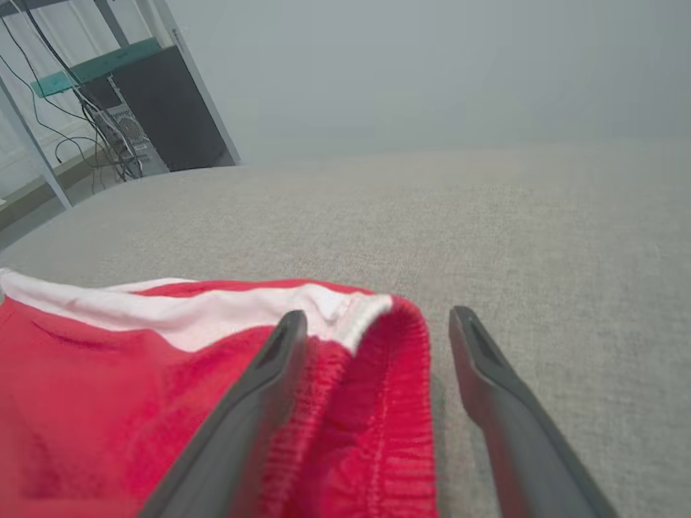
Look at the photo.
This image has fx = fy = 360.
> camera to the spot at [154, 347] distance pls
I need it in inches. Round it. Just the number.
6
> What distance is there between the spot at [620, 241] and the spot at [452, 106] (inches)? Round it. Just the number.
19
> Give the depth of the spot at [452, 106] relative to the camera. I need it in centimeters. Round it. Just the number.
58
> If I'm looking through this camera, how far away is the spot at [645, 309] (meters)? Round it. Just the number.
0.13
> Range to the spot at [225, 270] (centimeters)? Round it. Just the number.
24
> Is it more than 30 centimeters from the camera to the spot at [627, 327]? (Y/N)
N
